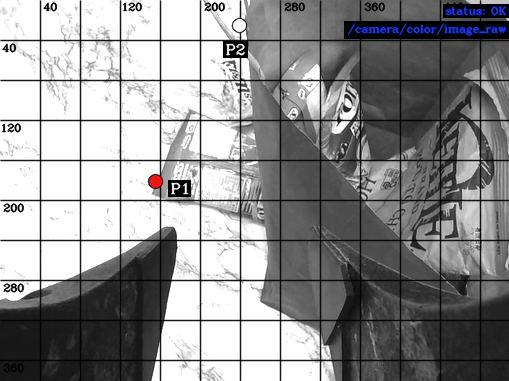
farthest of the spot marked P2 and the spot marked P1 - the spot marked P2
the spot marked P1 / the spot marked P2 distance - 310 millimeters
